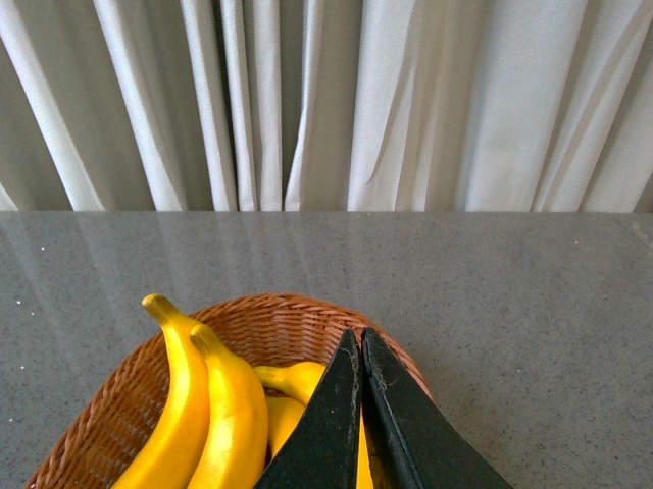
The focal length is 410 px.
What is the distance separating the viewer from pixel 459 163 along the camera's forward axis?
0.625m

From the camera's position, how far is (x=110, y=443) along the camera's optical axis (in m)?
0.282

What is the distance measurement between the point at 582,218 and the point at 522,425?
42.3cm

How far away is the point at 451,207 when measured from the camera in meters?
0.667

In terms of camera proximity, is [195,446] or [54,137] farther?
[54,137]

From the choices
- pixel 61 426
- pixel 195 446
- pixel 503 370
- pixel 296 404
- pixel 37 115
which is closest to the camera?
pixel 195 446

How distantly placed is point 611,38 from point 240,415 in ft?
1.884

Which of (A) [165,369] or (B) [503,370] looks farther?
(B) [503,370]

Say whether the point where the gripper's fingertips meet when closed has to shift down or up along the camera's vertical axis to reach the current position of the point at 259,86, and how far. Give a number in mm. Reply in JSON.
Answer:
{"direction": "up", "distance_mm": 242}

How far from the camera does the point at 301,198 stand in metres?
0.642

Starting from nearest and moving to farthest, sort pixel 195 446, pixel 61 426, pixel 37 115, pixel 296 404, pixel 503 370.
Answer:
pixel 195 446 → pixel 296 404 → pixel 61 426 → pixel 503 370 → pixel 37 115

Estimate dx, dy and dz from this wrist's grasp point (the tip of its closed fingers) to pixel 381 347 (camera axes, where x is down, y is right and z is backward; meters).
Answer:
(-0.001, 0.004, 0.011)

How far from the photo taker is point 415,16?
18.26 inches

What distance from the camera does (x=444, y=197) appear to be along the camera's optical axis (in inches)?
25.77

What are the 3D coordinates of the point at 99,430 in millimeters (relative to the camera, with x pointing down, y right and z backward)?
(126, -157, -279)

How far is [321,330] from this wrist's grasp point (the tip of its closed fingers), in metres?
0.266

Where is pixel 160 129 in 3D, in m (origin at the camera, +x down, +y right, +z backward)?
(-0.175, -0.242, -0.590)

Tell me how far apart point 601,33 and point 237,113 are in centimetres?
46.5

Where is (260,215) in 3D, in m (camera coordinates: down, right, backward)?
(-0.054, -0.104, -0.645)

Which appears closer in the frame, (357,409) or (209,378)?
(357,409)

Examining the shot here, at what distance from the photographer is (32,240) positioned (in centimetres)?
58.5

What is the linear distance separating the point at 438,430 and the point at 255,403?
24.2 cm

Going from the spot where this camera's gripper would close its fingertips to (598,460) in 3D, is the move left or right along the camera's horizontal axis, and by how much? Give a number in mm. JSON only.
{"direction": "right", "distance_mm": 203}

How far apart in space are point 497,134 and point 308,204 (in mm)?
297

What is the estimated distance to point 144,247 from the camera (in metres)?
0.573

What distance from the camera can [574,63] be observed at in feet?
1.652

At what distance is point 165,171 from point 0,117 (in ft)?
0.812
